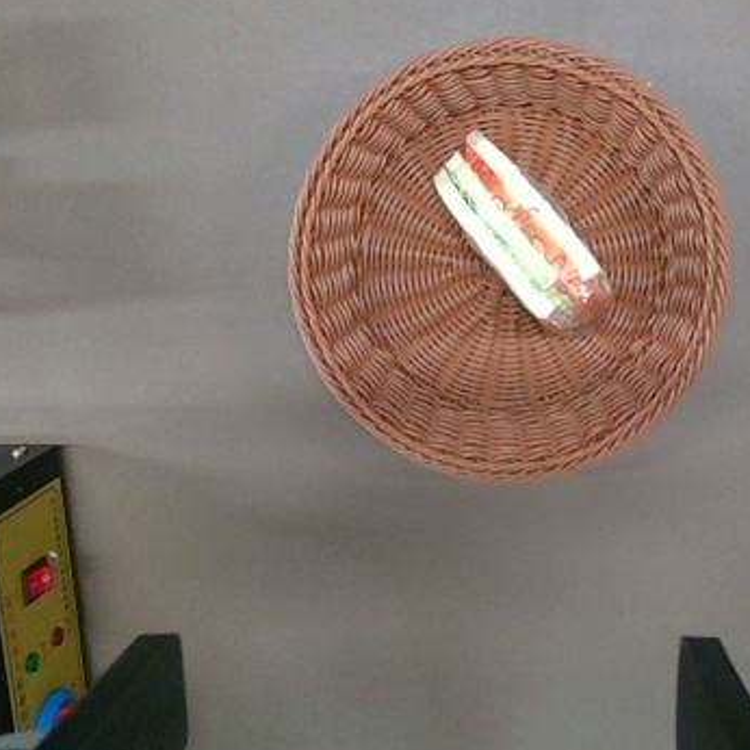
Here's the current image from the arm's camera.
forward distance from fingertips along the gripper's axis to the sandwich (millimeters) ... 358
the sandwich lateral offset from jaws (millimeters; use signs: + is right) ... 27
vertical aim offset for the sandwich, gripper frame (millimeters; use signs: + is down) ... -81
